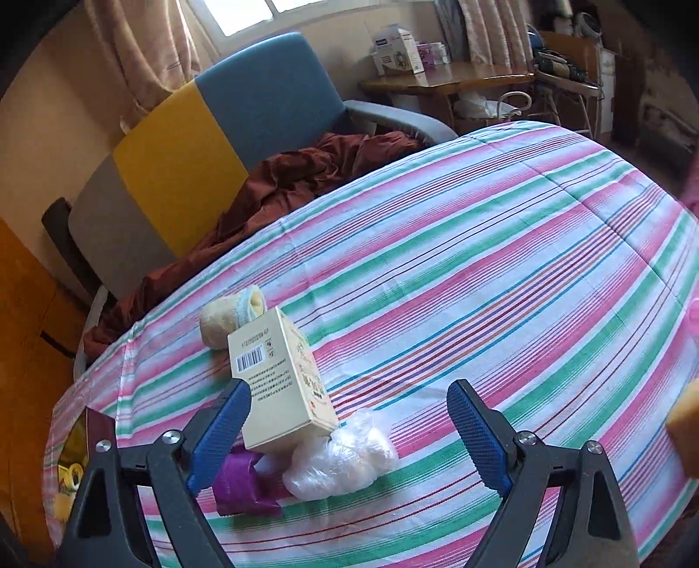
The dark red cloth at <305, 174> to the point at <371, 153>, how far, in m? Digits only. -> 0.138
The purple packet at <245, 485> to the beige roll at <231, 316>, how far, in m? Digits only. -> 0.148
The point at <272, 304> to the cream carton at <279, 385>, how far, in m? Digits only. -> 0.132
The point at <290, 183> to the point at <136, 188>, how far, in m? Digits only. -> 0.621
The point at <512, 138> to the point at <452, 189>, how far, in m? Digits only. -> 0.201
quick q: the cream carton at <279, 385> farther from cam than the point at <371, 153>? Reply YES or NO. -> NO
